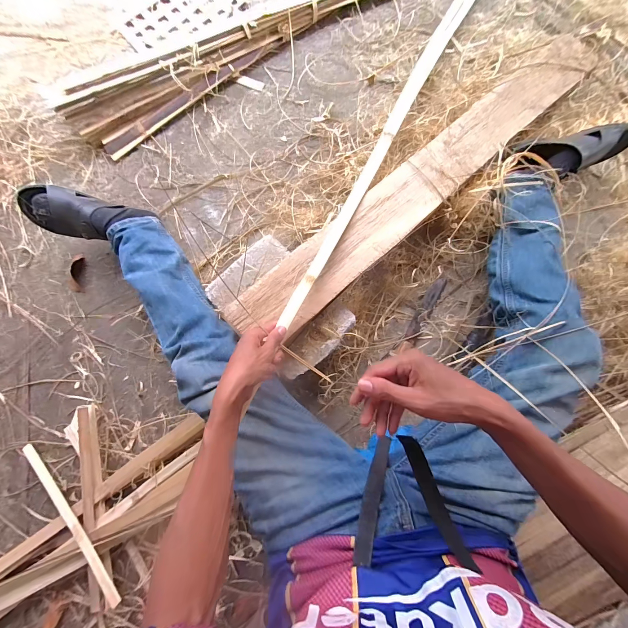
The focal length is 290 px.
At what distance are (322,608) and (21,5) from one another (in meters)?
1.655

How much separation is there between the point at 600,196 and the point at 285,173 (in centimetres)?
78.5

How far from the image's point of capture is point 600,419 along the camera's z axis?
56.2 centimetres

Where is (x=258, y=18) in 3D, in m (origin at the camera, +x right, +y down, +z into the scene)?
(-0.146, -0.782, 0.755)

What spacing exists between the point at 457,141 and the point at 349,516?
768 mm

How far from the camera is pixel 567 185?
25.79 inches

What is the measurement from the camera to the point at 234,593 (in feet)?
1.868

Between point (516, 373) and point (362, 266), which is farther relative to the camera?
point (362, 266)

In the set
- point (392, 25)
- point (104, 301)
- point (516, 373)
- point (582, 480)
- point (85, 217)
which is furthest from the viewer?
point (392, 25)

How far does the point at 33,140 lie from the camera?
775 mm

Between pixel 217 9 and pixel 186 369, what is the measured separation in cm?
107.5

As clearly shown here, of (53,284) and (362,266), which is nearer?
(362,266)

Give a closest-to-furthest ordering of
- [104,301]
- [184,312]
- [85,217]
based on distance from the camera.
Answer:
[184,312] → [85,217] → [104,301]

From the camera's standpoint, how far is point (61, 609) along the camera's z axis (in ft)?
1.918

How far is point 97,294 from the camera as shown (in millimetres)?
719

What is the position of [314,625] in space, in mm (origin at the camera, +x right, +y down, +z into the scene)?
(1, 278, 255)

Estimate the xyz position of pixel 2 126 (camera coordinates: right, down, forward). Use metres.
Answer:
(-0.836, -0.504, 0.767)

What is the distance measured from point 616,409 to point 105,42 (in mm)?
1598

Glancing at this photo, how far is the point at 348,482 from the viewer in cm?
42.4

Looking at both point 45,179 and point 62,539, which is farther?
point 45,179

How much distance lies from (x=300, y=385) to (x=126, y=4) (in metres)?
1.251

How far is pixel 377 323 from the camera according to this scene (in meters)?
0.672

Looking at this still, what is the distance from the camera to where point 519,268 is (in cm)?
56.4
